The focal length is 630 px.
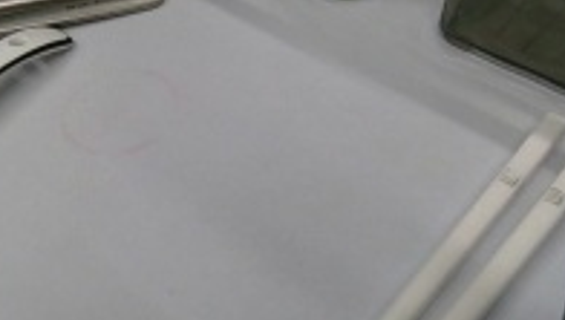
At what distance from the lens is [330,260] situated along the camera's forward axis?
16.7cm

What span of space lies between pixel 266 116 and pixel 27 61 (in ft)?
0.308

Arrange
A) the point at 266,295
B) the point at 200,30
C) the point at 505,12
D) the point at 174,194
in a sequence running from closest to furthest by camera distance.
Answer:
the point at 266,295 → the point at 174,194 → the point at 505,12 → the point at 200,30

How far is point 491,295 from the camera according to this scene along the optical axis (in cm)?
15.9

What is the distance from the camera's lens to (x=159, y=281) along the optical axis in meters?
0.163

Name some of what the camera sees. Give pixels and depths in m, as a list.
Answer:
- chopsticks [436,281]: 0.162 m

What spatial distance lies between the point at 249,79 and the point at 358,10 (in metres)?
0.053

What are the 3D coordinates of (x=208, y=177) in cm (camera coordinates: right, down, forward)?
(-2.2, 0.5, 18.6)

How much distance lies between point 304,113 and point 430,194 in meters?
0.047

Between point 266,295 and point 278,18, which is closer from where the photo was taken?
point 266,295

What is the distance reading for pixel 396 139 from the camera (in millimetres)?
195

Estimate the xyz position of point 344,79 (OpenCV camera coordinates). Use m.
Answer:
(0.020, -0.026, 0.213)

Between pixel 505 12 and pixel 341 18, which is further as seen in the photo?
pixel 341 18

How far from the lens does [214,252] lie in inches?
6.64

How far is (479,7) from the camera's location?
0.210m

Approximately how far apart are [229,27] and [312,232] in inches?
3.74

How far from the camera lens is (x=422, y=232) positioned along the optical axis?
0.566 feet

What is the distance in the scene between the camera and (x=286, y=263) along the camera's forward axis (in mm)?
166
